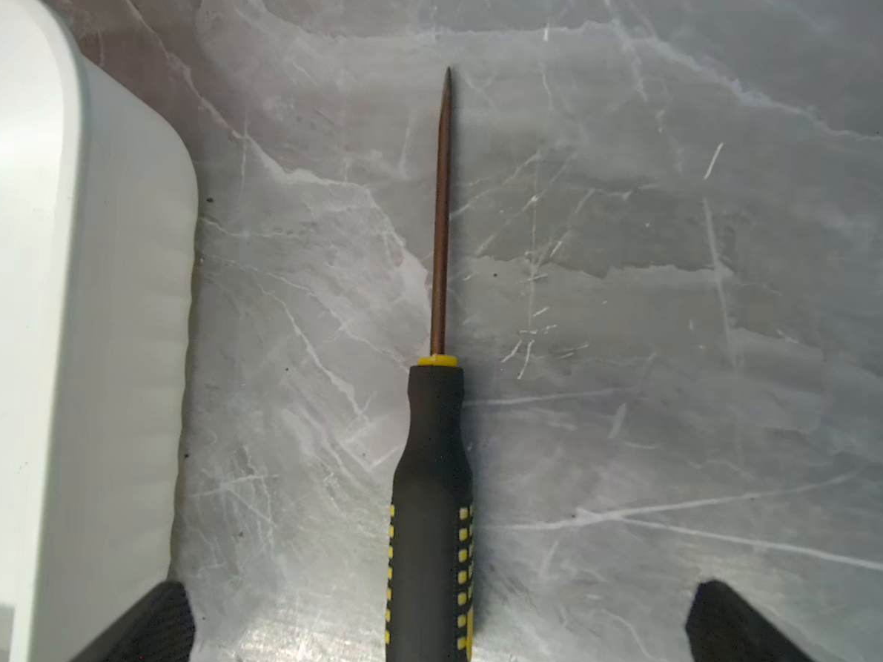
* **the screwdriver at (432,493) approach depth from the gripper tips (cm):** 5.1
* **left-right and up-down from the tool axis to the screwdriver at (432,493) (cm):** left by 0.4, then down by 2.2
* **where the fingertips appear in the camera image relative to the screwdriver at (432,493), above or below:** below
